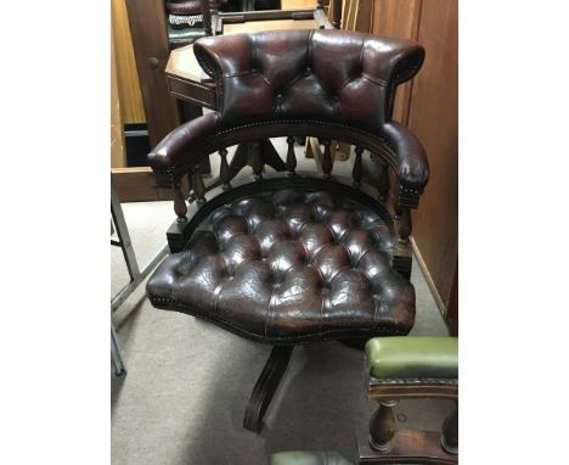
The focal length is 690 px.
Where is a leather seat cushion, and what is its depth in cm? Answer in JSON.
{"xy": [288, 270], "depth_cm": 140.9}
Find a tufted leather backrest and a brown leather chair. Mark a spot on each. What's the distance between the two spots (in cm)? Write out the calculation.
Tufted leather backrest: at (308, 74), depth ≈ 156.9 cm
Brown leather chair: at (289, 213), depth ≈ 156.3 cm
Offset in the image plane ≈ 31.8 cm
Depth offset = 156.9 − 156.3 = 0.6 cm
Distance = √(offset in the image plane² + depth offset²) = √(31.8² + 0.6²) = 31.8 cm
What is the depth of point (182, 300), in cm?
136.5
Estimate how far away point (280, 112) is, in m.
1.585
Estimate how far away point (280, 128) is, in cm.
161.1
